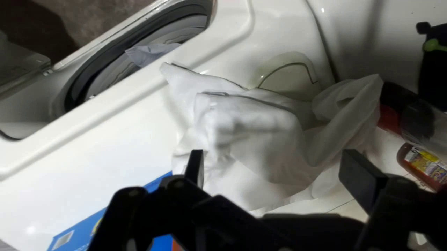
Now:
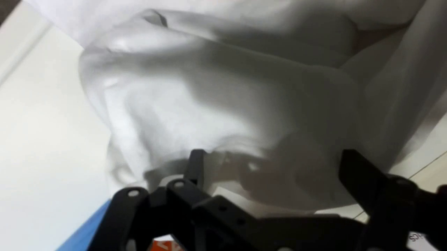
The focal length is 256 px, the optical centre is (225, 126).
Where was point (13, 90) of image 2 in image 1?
[136, 109]
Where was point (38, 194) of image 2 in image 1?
[121, 165]
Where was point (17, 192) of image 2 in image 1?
[111, 162]
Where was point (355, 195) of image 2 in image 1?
on the gripper
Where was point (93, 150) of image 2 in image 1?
[162, 148]
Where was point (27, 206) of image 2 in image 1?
[112, 171]
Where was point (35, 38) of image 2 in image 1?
[156, 88]
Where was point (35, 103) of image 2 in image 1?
[143, 118]
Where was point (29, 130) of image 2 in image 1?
[134, 130]
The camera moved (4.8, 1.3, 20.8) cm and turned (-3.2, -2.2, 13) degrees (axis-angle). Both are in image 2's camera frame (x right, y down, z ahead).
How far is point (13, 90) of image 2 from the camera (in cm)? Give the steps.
Same point in image 1: (136, 109)
Lens distortion: small
Corrected for the turn = (136, 109) rotated by (3.2, 2.2, -13) degrees = (143, 114)
Shift in x = 143 - 13 = 130 px
Pixels from centre = 143 - 225 = -82 px
Depth = (focal length × move right - pixels from centre × move ahead) / shift = (256 × 4.8 - (-82) × 20.8) / 130 = (1228.8 - (-1705.6)) / 130 = 2934.4 / 130 = 22.6 cm
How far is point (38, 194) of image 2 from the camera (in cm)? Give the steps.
Same point in image 1: (121, 165)
Lens distortion: small
Corrected for the turn = (121, 165) rotated by (3.2, 2.2, -13) degrees = (143, 171)
Shift in x = 143 - 38 = 105 px
Pixels from centre = 143 - 225 = -82 px
Depth = (focal length × move right - pixels from centre × move ahead) / shift = (256 × 4.8 - (-82) × 20.8) / 105 = (1228.8 - (-1705.6)) / 105 = 2934.4 / 105 = 27.9 cm
